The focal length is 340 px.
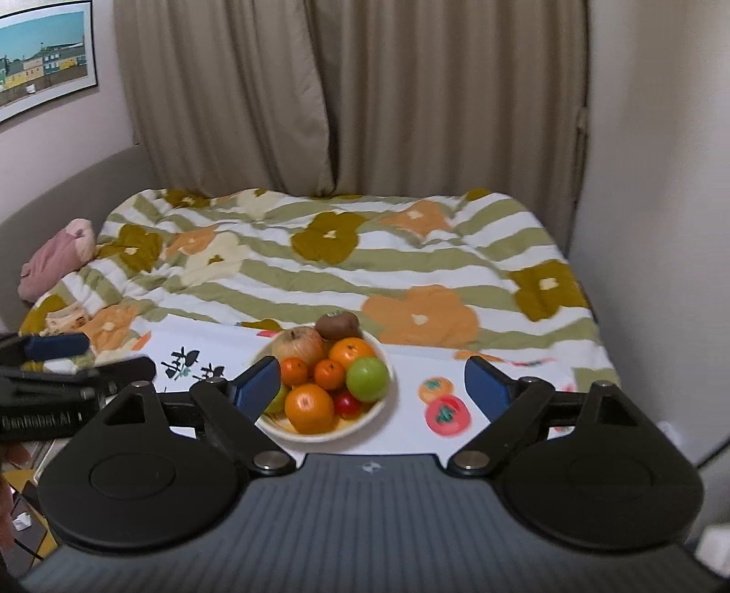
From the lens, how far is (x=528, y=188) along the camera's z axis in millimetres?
1321

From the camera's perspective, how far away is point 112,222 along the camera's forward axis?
3.782 feet

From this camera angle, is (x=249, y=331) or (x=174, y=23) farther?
(x=174, y=23)

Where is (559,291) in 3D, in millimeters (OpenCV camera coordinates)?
(494, 27, 790)

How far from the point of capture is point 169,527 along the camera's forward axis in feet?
0.112

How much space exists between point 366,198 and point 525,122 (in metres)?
0.744

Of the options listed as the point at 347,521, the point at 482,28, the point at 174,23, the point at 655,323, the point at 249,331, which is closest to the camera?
the point at 347,521

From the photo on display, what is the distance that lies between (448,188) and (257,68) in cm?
96.4

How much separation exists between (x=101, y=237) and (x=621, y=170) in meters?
1.991

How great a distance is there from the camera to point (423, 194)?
1432 mm

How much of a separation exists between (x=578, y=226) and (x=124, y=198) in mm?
2090

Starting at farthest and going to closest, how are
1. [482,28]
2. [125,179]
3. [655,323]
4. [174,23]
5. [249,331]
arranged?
[125,179]
[174,23]
[482,28]
[655,323]
[249,331]

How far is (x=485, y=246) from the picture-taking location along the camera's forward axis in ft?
3.485

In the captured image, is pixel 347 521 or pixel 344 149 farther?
pixel 344 149

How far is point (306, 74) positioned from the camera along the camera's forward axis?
1.063 meters

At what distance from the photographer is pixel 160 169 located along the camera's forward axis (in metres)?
1.553

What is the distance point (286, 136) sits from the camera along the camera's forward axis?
49.55 inches

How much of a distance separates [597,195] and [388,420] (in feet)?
3.795

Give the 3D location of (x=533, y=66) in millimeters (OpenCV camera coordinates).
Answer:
(631, -824, 1004)

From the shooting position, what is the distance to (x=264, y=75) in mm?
1137

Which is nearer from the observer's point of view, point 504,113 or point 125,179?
point 504,113

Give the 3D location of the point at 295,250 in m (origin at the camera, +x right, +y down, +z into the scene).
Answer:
(-0.242, -0.100, 1.098)

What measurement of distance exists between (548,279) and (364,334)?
24.48 inches
